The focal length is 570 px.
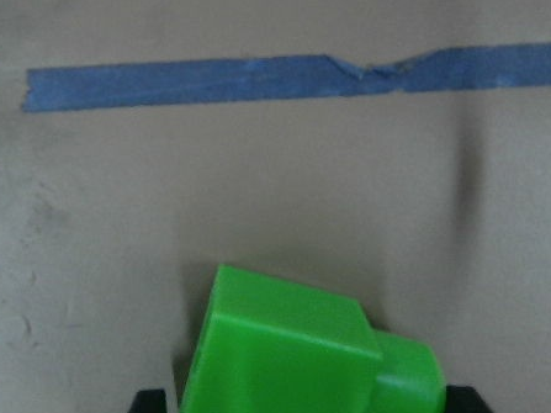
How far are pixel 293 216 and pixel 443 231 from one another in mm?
39

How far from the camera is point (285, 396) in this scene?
0.401 ft

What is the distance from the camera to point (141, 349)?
6.09 inches

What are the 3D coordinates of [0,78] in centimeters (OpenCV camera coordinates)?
(-6.6, -3.1, 13.7)

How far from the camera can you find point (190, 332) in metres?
0.154

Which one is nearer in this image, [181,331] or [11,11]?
[11,11]

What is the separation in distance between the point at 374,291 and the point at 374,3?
73 millimetres

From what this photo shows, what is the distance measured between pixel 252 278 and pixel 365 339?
0.105ft

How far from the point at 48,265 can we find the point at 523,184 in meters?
0.124

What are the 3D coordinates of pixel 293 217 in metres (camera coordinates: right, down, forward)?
(0.005, 0.003, 0.148)

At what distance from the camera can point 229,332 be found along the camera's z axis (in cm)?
11.7

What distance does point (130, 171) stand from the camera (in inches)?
5.64

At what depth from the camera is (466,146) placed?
5.73 inches

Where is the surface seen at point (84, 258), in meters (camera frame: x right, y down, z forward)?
(-0.050, 0.013, 0.148)

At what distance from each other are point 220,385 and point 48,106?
0.256 feet

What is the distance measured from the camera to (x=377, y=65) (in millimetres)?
140

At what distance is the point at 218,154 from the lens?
0.143m

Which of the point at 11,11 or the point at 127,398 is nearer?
the point at 11,11

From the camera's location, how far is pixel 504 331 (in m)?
0.158
